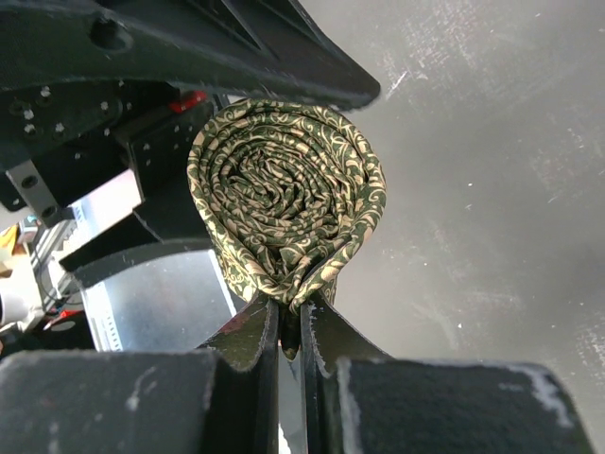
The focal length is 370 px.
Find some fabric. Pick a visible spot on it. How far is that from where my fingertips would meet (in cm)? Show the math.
Where the fingertips would meet: pixel (293, 280), depth ≈ 14.9 cm
Fabric: pixel (288, 186), depth ≈ 13.0 cm
Ahead = object depth - fingertip depth = 13.0 - 14.9 = -1.9 cm
Right of the fingertips ≈ -0.1 cm
Down from the fingertips ≈ -3.5 cm
Total distance = sqrt(ahead^2 + right^2 + down^2) = sqrt((-1.9)^2 + (-0.1)^2 + (-3.5)^2) = 4.0 cm
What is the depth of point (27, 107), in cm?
11.4
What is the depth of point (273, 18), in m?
0.119
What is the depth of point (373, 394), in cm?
3.2
